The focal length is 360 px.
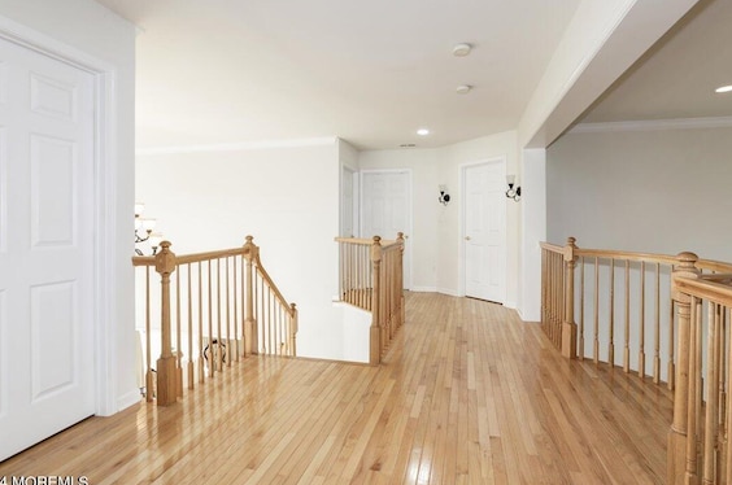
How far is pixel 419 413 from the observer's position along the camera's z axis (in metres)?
2.26

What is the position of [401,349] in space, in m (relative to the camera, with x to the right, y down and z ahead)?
(0.34, 1.00, 3.43)

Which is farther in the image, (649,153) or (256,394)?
(649,153)

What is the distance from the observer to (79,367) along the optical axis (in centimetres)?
215

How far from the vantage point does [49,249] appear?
6.52ft

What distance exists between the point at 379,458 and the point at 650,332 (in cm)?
435

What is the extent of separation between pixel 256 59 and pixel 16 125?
5.06ft

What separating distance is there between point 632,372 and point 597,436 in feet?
3.91

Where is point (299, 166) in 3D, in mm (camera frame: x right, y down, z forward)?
(-1000, -1152, 5439)

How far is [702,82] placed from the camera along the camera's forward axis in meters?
3.11

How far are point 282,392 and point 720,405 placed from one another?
2.31 m

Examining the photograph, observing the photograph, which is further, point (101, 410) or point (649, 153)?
point (649, 153)

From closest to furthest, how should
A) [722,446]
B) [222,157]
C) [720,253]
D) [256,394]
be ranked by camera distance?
[722,446] < [256,394] < [720,253] < [222,157]

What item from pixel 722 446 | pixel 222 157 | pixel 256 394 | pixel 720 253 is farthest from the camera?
pixel 222 157

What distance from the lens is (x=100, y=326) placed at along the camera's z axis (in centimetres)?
218

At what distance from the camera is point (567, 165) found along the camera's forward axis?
4679 mm

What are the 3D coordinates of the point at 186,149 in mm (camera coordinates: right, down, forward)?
(-2913, -1518, 5901)

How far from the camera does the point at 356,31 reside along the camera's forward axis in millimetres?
2357

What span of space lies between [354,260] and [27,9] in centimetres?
395

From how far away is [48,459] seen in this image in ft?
5.99

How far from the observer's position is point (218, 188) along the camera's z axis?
5.83 meters

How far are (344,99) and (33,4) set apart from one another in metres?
2.35

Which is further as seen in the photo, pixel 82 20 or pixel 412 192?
pixel 412 192
